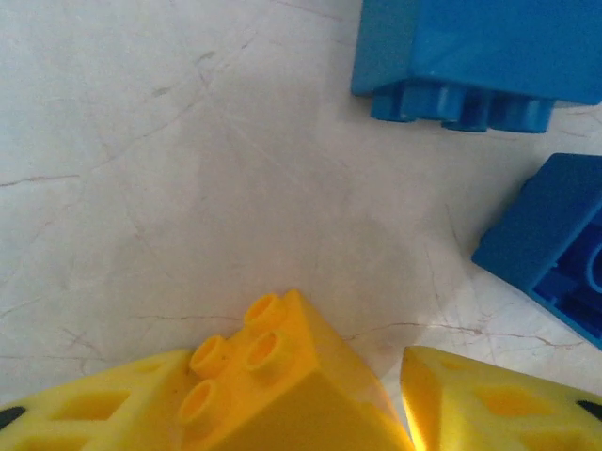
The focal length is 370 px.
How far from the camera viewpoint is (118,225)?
0.266 ft

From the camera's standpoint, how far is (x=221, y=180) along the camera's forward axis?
8.2 centimetres

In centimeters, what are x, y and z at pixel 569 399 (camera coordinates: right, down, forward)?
(4.7, 3.0, 6.3)

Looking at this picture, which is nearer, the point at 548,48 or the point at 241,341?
the point at 548,48

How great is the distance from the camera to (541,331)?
103 millimetres

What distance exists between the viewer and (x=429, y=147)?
86 mm

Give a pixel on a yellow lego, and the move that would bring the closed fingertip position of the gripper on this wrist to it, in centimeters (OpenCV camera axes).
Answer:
(283,377), offset (-0.3, -0.8, -2.5)

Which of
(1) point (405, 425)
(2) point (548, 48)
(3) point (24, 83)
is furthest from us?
(1) point (405, 425)

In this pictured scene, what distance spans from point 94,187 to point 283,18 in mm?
53

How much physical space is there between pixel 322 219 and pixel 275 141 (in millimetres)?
21

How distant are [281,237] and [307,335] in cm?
2.4

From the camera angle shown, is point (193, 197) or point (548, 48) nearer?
point (548, 48)

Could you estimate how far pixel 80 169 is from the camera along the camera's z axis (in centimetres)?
7.7

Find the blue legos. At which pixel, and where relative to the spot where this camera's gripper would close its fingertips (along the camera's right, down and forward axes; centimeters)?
(470, 56), offset (2.4, -5.9, -4.2)

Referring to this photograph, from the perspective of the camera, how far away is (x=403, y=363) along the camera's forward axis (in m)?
0.087

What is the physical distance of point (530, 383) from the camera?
0.069 meters

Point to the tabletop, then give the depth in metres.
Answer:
(189, 141), 0.079 metres

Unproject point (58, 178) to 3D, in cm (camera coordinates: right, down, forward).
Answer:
(-5.0, -1.0, 7.7)

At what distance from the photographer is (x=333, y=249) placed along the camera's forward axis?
89 mm
